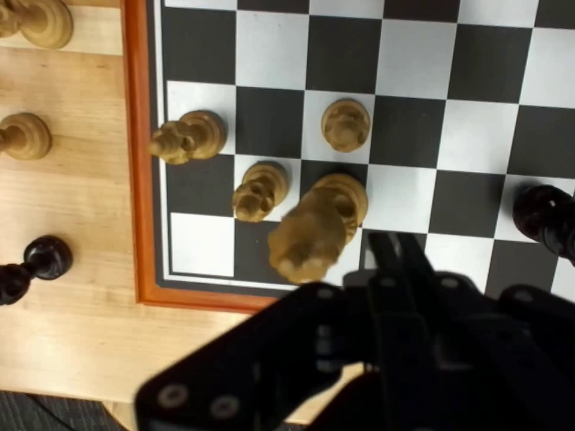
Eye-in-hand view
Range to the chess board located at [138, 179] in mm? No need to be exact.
285
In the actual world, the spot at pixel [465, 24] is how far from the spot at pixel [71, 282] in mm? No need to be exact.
306
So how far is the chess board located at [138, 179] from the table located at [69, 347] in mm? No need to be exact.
153
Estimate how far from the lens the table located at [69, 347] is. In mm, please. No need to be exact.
344
